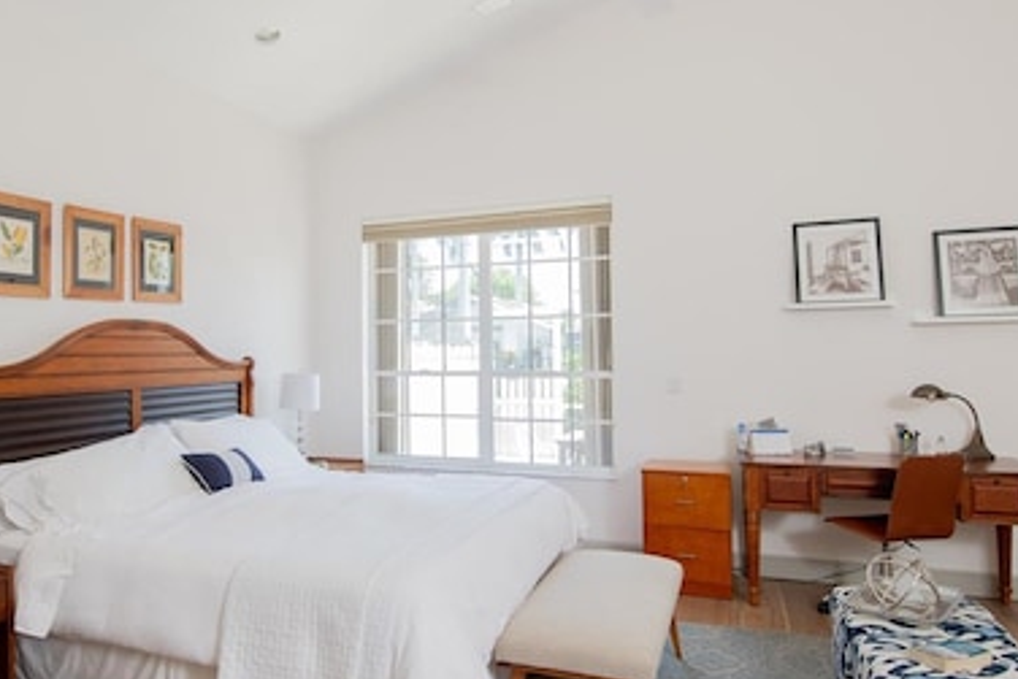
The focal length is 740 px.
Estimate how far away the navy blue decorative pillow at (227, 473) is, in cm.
346.1
